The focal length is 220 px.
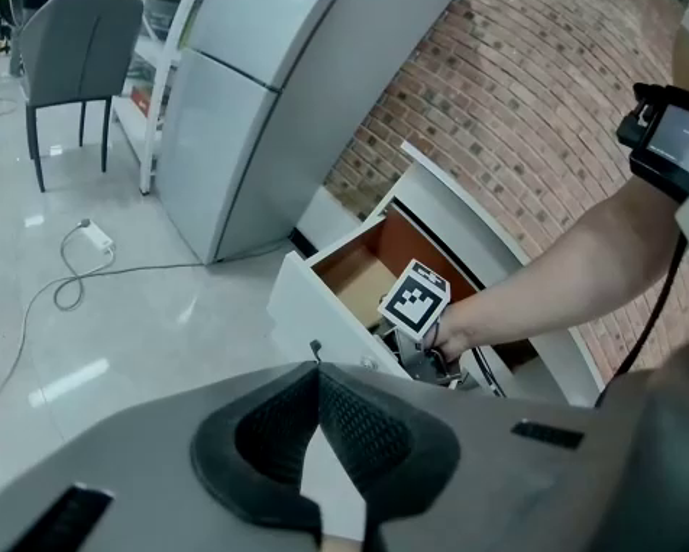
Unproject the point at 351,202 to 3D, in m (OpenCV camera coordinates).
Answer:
(0.037, -0.374, 1.080)

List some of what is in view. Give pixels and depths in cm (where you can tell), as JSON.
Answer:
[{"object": "brick wall", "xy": [549, 61]}, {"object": "grey cabinet", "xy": [291, 61], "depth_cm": 36.6}]

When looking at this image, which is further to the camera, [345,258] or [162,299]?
[162,299]

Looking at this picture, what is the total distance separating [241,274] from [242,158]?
541 mm

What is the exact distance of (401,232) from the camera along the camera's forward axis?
0.483m

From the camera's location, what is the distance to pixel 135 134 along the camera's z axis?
76.8 centimetres

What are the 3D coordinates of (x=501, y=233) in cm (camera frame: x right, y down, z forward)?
(25.7, -6.3, 32.1)

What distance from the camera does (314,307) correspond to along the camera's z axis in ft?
0.877

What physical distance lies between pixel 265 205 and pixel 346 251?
0.531 metres

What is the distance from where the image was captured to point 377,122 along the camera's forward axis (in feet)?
2.853

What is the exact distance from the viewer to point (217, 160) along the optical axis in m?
0.530

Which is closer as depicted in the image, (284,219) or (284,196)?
(284,196)

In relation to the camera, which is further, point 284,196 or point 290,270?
point 284,196

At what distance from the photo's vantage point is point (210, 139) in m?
0.514

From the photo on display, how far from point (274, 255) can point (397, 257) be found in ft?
2.528

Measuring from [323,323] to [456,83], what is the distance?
3.445 ft

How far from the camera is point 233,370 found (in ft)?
2.257

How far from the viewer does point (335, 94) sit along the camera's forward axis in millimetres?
575
